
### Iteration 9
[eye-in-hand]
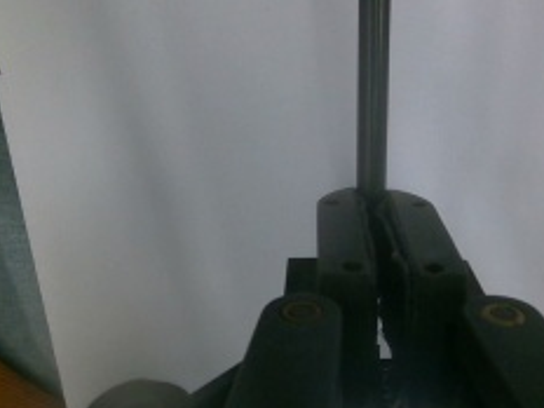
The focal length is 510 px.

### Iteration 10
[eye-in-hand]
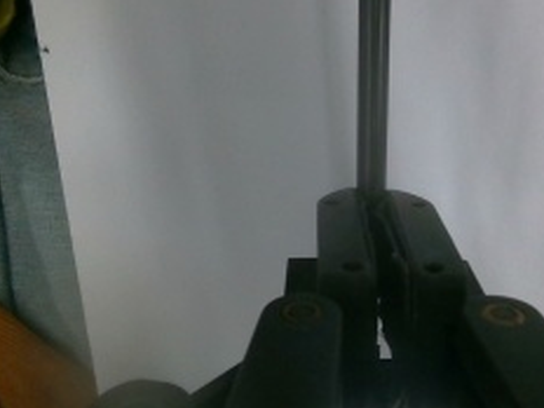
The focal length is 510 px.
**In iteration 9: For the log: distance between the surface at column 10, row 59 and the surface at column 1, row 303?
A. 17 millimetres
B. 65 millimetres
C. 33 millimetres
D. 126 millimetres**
D. 126 millimetres

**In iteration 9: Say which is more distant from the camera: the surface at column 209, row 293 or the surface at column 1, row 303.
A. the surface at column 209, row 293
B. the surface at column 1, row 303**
B. the surface at column 1, row 303

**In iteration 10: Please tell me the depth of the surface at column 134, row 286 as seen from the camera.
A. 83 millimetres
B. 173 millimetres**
B. 173 millimetres

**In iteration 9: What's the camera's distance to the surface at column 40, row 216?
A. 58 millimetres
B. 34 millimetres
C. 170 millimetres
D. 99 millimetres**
C. 170 millimetres

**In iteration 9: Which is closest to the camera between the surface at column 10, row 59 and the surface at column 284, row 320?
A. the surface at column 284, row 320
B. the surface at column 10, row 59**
A. the surface at column 284, row 320

